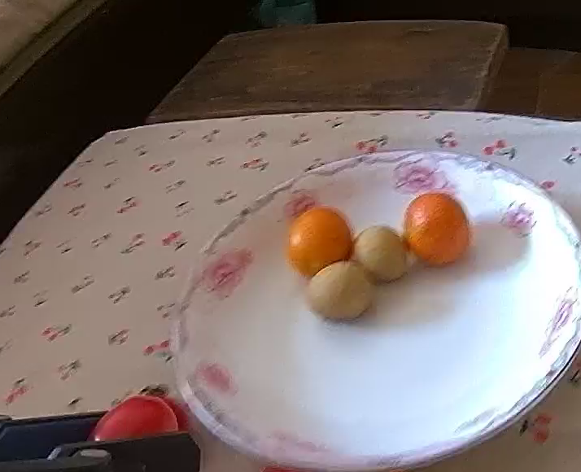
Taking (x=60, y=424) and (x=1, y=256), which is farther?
(x=1, y=256)

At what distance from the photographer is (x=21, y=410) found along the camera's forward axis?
305 mm

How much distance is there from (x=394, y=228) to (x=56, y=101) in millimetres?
380

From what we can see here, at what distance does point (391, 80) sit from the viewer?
44.8 centimetres

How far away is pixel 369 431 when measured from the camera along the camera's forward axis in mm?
230

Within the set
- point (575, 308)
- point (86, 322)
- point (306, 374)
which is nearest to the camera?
point (575, 308)

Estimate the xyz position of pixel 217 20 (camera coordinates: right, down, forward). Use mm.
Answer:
(-107, -287, 771)

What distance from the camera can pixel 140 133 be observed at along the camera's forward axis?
1.635 feet

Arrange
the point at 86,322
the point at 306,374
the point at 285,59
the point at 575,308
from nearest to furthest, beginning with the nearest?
the point at 575,308 → the point at 306,374 → the point at 86,322 → the point at 285,59

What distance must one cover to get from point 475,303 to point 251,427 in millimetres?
115

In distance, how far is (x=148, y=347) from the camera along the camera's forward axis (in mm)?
311

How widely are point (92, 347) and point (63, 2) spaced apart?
0.37 m

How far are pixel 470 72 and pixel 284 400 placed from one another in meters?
0.30

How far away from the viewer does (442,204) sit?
27.5 cm

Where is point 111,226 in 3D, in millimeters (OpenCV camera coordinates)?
(-123, -11, 406)

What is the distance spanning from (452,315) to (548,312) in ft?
0.15

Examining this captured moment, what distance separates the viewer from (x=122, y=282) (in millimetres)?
358

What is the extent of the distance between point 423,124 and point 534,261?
0.498 feet

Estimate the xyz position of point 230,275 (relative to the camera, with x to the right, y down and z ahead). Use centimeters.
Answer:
(-3.0, 1.9, 30.4)

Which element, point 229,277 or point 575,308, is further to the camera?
point 229,277

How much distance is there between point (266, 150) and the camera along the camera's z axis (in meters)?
0.42

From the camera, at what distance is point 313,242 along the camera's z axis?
0.29 m

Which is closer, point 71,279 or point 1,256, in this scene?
point 71,279
